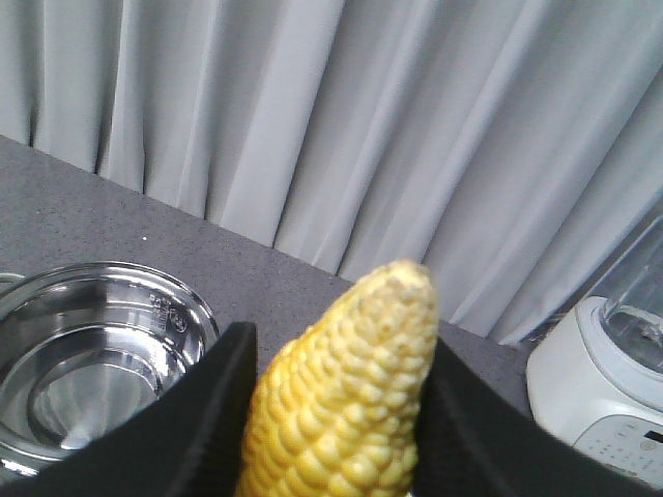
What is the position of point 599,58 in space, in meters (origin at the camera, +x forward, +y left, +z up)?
(0.630, -0.327, 0.216)

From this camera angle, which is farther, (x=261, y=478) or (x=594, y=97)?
(x=594, y=97)

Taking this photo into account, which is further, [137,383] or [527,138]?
[527,138]

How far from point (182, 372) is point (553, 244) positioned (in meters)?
0.559

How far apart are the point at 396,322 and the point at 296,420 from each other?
26 mm

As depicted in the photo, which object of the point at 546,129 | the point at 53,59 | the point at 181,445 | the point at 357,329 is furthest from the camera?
the point at 53,59

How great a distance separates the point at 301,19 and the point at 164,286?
1.271ft

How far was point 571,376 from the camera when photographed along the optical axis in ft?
2.272

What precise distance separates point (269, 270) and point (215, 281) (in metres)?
0.094

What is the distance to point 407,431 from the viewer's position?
0.315 ft

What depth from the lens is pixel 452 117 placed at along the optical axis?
71.9 centimetres

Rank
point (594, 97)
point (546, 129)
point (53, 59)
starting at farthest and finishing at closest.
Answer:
point (53, 59)
point (546, 129)
point (594, 97)

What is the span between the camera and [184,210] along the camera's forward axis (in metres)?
0.908

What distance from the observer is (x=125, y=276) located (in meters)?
0.592

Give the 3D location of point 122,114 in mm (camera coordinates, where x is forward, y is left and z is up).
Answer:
(812, 328, 190)

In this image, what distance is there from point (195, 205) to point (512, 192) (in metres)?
0.522

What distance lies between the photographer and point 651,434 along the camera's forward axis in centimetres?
63.4

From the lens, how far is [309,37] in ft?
2.252

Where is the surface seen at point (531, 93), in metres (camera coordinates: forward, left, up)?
(0.677, -0.264, 0.186)

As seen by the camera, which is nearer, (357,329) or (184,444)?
(184,444)

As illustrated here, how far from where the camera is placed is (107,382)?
1.941ft

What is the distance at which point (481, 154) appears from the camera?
0.728 m

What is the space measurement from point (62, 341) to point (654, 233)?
0.727 meters
